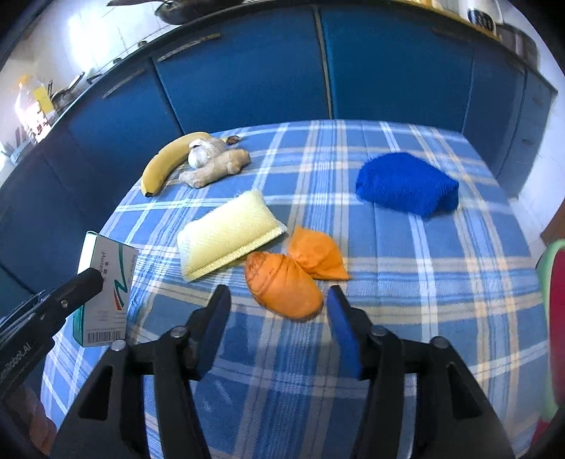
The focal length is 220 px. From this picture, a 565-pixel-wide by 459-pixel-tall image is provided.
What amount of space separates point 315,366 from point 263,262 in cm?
7.3

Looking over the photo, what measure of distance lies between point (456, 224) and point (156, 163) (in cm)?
37.3

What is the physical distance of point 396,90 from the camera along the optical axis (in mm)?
404

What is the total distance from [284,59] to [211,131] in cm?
25.7

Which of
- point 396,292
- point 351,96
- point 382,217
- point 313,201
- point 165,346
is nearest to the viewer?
point 165,346

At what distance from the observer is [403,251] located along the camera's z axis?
146 mm

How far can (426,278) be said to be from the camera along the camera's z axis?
5.05 inches

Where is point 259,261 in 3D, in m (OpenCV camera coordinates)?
(-0.014, 0.018, 0.139)

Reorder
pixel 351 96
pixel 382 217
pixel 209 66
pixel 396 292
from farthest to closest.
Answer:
pixel 351 96 > pixel 209 66 > pixel 382 217 > pixel 396 292

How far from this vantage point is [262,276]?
0.131 meters

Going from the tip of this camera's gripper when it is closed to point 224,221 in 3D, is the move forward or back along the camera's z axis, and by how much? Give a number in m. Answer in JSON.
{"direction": "forward", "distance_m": 0.040}

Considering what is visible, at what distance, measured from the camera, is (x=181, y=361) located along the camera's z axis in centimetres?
6.1

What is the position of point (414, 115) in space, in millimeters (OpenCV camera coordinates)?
(370, -329, 453)

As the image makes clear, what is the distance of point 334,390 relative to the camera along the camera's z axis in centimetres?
9.9

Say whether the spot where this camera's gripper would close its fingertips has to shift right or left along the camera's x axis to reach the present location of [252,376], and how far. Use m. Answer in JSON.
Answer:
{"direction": "left", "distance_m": 0.019}

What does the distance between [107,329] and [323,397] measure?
0.162 meters

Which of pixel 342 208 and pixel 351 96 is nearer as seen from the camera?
pixel 342 208

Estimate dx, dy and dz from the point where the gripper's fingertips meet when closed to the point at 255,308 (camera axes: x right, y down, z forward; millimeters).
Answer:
(-19, 15, 14)

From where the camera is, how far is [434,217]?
157 mm

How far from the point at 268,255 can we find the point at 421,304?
11.0cm

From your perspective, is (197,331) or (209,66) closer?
(197,331)

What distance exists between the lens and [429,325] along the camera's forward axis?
108 millimetres

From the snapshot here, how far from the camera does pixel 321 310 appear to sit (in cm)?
13.3

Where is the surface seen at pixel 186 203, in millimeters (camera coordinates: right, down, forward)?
(-109, -35, 234)

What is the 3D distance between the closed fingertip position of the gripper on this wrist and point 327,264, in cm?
3.6

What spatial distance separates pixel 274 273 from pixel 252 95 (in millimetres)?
458

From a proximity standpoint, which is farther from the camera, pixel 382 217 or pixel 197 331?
pixel 382 217
